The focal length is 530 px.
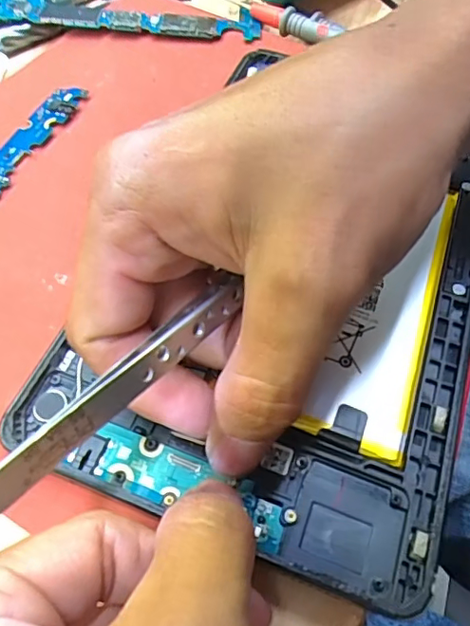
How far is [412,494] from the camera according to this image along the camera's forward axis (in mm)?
151

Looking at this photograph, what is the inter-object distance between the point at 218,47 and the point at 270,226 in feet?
0.621

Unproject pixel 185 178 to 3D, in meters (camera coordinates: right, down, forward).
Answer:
(-0.011, -0.030, 0.117)

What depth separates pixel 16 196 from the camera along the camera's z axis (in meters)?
0.209

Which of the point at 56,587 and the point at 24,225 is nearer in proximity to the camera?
the point at 56,587

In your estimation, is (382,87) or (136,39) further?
(136,39)

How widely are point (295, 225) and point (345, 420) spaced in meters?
0.072

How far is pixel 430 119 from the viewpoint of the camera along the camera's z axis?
118 millimetres

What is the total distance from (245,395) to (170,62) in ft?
0.640

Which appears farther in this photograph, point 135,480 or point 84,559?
point 135,480

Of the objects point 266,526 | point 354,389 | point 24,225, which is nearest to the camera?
point 266,526

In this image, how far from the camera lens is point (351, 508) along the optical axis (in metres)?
0.150

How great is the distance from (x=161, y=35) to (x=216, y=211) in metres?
0.190

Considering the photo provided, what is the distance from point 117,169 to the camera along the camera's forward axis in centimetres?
11.9

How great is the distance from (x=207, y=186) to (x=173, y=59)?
17.1 cm

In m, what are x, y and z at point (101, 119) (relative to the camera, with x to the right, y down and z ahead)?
(-0.060, -0.087, 0.235)

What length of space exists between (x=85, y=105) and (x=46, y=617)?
20.4 centimetres

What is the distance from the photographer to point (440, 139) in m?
0.120

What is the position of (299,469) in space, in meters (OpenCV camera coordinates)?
(0.018, 0.044, 0.154)

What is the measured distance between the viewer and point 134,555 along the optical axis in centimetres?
12.6

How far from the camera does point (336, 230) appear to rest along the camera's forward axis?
0.373ft

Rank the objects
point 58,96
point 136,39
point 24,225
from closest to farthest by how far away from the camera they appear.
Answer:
1. point 24,225
2. point 58,96
3. point 136,39

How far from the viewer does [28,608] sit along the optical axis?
104 millimetres
